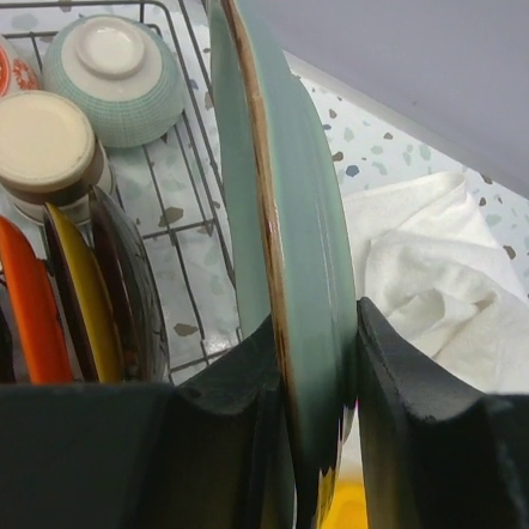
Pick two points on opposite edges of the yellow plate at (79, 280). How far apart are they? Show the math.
Real span ≈ 2.3 cm
Edges: (61, 298), (104, 287)
Apparent span = √((104 − 61)² + (298 − 287)²) = 44 px
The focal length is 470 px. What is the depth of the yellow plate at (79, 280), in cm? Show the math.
Distance from the camera = focal length × real span / apparent span = 470 × 2.3 / 44 = 24.6 cm
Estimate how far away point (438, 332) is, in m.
0.411
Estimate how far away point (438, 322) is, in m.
0.379
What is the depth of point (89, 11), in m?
0.433
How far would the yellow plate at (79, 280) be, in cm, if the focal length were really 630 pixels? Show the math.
Distance from the camera = focal length × real span / apparent span = 630 × 2.3 / 44 = 32.9 cm
